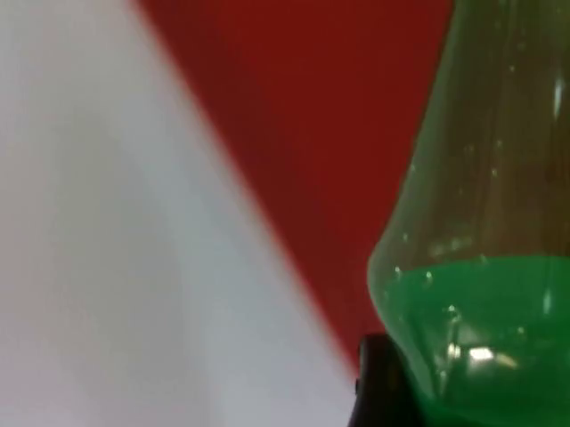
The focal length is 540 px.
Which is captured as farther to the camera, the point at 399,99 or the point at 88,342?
the point at 399,99

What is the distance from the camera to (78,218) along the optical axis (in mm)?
317

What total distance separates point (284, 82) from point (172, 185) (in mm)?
95

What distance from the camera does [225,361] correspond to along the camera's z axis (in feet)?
1.04

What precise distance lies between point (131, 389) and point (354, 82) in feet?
0.75

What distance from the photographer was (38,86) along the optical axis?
323 mm

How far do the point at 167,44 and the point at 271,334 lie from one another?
18.4 centimetres

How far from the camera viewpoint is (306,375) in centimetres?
32.1

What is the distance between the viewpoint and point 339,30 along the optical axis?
1.149ft

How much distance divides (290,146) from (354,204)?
54mm

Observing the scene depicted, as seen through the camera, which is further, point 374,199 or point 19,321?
point 374,199

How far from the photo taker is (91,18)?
13.02 inches

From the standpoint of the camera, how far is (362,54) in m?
0.35

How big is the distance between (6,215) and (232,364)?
0.15m

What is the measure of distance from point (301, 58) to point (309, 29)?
1.9 centimetres

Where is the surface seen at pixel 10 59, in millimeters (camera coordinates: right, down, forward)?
(-163, -96, 322)

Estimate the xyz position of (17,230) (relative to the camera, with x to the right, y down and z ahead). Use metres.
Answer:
(-0.153, 0.004, 0.312)

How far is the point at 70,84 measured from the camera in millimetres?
325

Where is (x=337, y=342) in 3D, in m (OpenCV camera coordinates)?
(0.029, 0.070, 0.322)

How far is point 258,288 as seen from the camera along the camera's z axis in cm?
32.5
